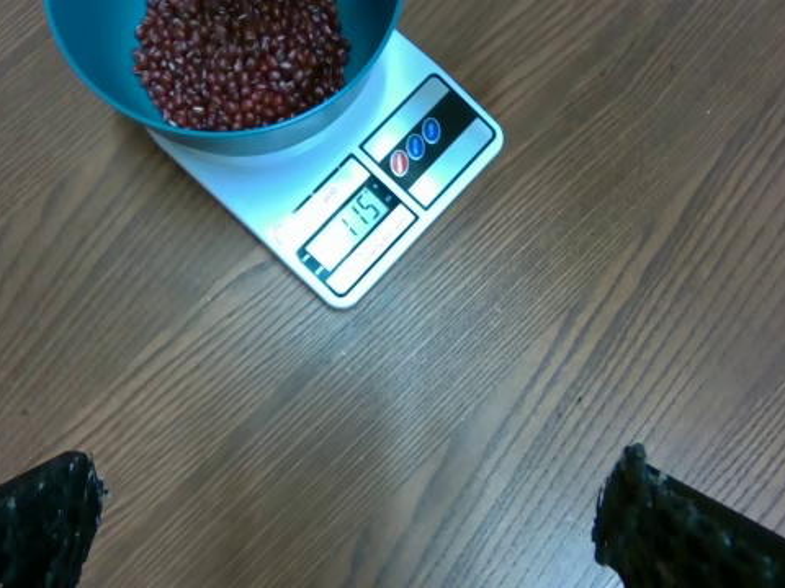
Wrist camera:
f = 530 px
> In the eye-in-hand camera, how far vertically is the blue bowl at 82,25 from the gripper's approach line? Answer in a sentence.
The up/down move of the end effector in its own frame that lines it up with the blue bowl at 82,25 is 0.078 metres up.
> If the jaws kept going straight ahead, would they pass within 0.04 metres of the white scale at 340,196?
yes
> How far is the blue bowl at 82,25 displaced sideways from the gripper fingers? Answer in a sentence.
With respect to the gripper tips, the lateral displacement of the blue bowl at 82,25 is 0.134 metres to the left.
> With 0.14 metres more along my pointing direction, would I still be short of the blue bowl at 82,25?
yes
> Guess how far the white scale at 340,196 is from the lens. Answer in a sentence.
Relative to the camera, the white scale at 340,196 sits at a depth of 0.313 metres.
